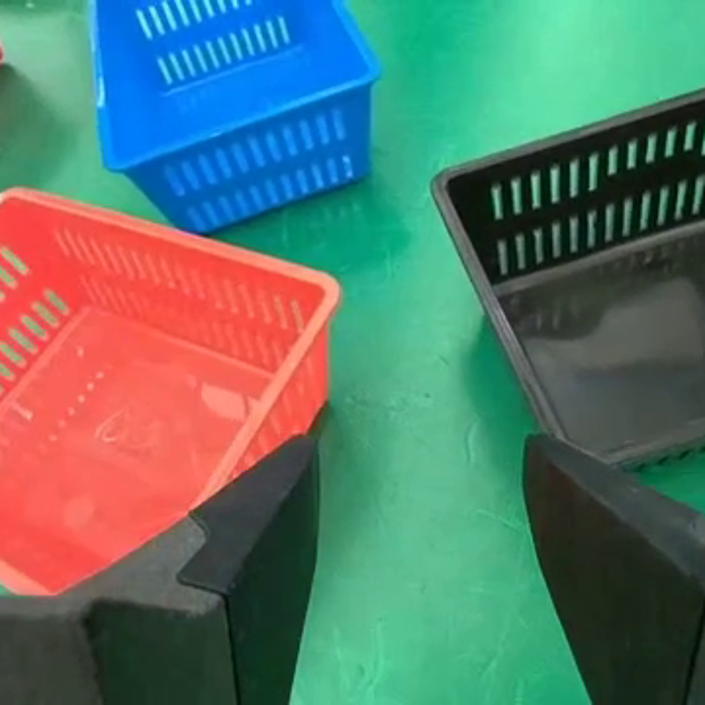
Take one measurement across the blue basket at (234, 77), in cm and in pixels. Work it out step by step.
Actual size: about 11.1 cm
Opposite edges: (98, 116), (371, 116)
Apparent size = 371 - 98 = 273 px
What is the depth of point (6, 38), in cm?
44.0
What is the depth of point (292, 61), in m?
0.36
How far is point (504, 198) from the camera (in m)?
0.22
